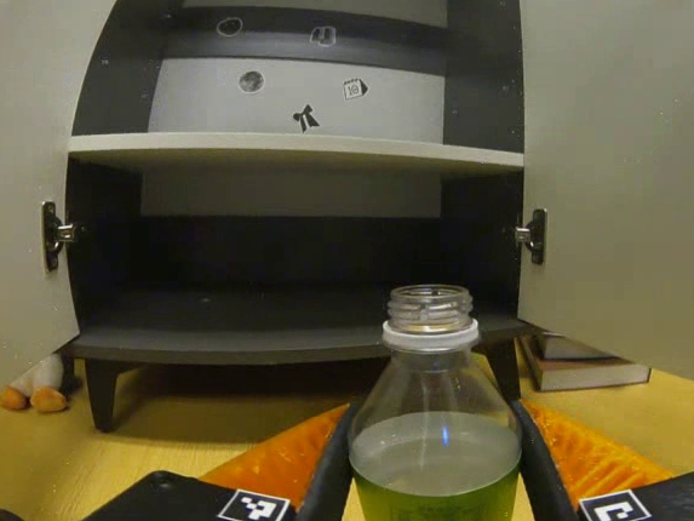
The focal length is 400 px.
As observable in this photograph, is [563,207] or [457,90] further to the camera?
[457,90]

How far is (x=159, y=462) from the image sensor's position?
0.314 meters

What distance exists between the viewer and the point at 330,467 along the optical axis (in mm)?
109

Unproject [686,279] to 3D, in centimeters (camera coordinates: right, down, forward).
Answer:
(22.2, 1.9, 18.9)

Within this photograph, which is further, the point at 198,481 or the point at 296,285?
the point at 296,285

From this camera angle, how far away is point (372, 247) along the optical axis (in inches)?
24.65

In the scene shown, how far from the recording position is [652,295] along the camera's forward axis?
220 millimetres

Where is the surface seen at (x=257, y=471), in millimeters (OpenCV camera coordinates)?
(-33, 73, 103)

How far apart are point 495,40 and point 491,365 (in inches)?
18.67

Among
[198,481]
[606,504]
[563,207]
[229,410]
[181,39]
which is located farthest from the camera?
[181,39]

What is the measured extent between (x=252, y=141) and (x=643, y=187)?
0.317 meters

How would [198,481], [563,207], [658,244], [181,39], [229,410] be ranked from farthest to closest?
[181,39]
[229,410]
[563,207]
[658,244]
[198,481]

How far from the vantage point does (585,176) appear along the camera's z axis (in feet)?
0.929

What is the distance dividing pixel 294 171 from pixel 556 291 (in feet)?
1.220

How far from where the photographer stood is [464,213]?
52.7cm

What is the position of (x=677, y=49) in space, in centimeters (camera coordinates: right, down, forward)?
(21.7, -17.1, 15.9)

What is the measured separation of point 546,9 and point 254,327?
505mm

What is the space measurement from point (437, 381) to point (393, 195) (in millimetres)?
523

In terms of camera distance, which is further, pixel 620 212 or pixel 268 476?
pixel 620 212

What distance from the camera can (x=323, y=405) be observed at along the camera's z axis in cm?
43.8

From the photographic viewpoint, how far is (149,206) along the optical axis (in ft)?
1.804

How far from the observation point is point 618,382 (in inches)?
16.08

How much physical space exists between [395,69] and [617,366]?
0.617 m
